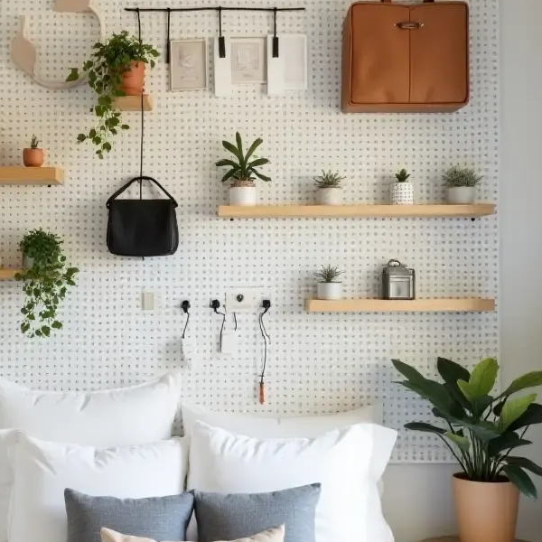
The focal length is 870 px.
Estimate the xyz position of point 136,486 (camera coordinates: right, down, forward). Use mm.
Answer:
(-389, 626, 2482)

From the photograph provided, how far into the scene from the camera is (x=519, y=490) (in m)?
2.77

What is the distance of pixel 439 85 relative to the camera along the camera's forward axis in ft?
9.63

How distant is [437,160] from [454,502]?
1176 millimetres

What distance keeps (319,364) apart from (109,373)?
0.74 metres

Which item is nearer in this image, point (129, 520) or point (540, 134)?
point (129, 520)

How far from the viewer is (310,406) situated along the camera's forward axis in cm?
305

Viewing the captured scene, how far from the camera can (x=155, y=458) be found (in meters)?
2.58

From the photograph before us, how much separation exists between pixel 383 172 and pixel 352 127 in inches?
7.6

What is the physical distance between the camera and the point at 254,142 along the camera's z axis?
9.90ft

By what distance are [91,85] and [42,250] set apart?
0.58 meters

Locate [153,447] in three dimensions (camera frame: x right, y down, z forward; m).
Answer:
(-0.36, 0.54, 2.62)

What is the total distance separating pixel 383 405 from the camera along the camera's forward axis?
121 inches

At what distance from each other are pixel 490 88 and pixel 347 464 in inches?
56.2

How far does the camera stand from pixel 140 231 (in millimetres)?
2924

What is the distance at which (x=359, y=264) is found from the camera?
10.1 ft

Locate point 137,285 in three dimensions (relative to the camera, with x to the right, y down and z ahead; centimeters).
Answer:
(-47, 5, 302)

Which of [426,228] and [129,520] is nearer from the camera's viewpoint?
[129,520]

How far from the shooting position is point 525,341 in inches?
123

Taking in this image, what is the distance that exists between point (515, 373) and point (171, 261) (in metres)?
1.28
